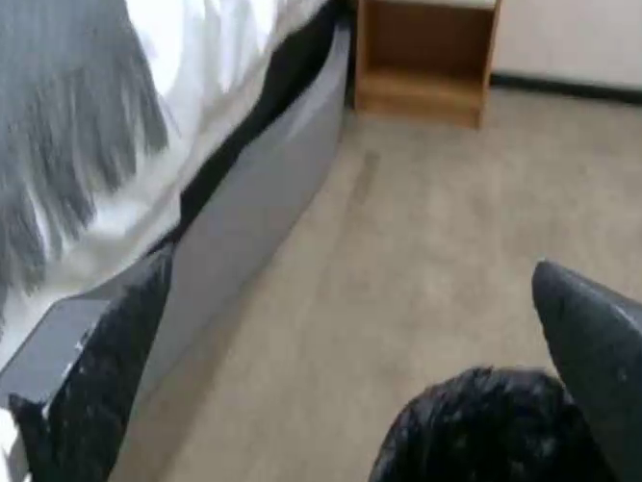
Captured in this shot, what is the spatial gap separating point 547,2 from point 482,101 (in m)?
0.40

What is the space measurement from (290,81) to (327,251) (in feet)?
1.00

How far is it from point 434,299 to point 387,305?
0.09 meters

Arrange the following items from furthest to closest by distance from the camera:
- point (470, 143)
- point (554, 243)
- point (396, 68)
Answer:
point (396, 68) > point (470, 143) > point (554, 243)

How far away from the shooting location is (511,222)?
1103 millimetres

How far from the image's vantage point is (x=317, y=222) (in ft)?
3.56

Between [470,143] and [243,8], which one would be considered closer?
[243,8]

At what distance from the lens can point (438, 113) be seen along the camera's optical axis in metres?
1.47

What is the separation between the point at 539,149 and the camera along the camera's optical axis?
1.37 metres

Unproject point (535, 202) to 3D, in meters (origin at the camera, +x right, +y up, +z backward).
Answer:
(0.530, 0.070, -1.167)

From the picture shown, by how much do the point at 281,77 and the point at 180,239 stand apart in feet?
1.35

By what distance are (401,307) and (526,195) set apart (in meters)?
0.50

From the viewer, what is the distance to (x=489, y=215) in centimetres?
112.1

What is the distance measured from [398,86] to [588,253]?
70.7 centimetres

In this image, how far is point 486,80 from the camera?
55.43 inches

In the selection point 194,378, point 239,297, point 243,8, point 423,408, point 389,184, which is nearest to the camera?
point 423,408

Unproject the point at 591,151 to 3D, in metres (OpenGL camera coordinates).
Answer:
(0.779, 0.191, -1.365)

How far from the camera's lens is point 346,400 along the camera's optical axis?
29.23 inches

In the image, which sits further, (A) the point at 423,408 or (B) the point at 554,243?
(B) the point at 554,243

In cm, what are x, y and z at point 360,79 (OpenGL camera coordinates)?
(12.8, 38.0, -150.8)

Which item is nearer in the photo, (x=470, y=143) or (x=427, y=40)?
(x=470, y=143)

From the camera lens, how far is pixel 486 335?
2.780 ft

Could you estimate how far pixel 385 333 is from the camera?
845 mm
